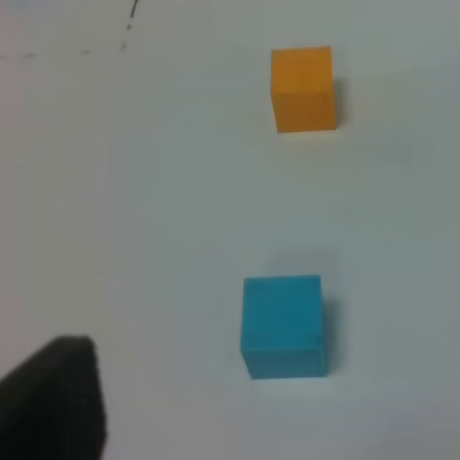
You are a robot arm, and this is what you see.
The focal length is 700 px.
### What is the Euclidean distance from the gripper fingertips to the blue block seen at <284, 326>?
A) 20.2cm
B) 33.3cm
A

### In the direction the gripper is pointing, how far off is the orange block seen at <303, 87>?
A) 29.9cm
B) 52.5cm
A

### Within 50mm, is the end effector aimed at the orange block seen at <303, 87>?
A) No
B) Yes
B

